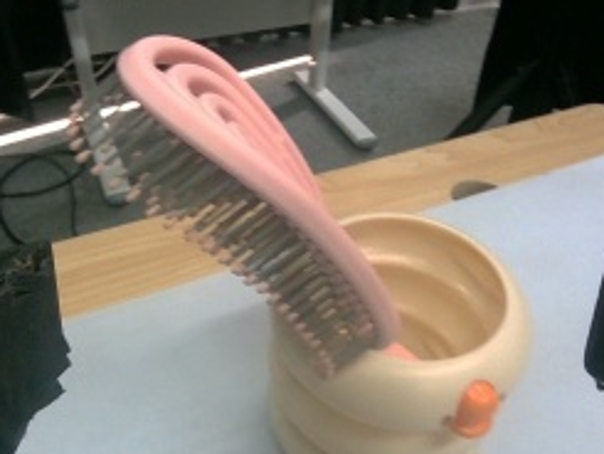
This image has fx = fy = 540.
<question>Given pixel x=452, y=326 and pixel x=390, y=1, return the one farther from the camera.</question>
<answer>Pixel x=390, y=1</answer>
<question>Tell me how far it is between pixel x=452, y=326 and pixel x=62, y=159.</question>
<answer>1.506 m</answer>
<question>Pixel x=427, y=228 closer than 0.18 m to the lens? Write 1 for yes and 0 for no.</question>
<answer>0</answer>
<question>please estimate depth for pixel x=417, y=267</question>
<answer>0.249 m</answer>
